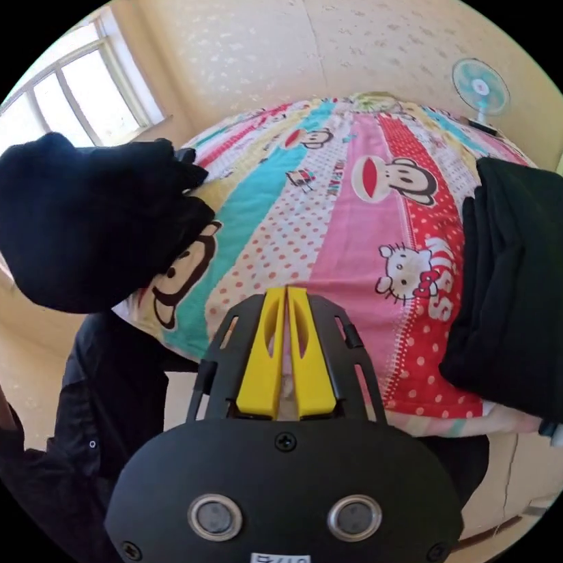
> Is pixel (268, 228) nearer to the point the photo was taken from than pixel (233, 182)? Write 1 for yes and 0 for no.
1
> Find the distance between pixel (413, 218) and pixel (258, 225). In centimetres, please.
~29.6cm
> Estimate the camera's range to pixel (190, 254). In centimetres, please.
~36.5cm
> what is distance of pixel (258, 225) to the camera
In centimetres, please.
~37.5cm
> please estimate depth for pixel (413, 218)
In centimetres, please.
~29.0cm
